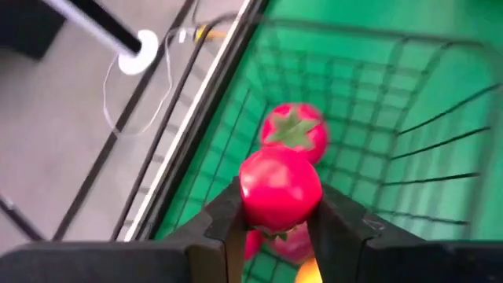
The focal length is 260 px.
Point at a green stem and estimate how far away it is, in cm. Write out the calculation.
Position in the image: (292, 129)
Endpoints: (271, 121), (309, 131)
Span in pixels = sqrt((309 - 271)^2 + (131 - 121)^2) = 39 px
Physical span ≈ 3.8 cm
Depth = focal length * physical span / span in pixels = 260 * 3.8 / 39 = 25.3 cm
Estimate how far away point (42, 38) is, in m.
1.94
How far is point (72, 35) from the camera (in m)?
1.87
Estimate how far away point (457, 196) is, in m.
0.23
